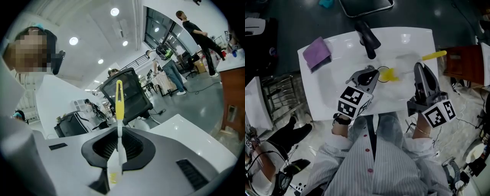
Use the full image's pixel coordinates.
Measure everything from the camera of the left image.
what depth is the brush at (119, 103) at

About 11.3 centimeters from the camera.

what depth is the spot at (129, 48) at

About 491.5 centimeters from the camera.

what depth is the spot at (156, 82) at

About 154.1 centimeters from the camera.

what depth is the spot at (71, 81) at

About 458.2 centimeters from the camera.

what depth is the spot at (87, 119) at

About 139.4 centimeters from the camera.

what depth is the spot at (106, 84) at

About 64.7 centimeters from the camera.

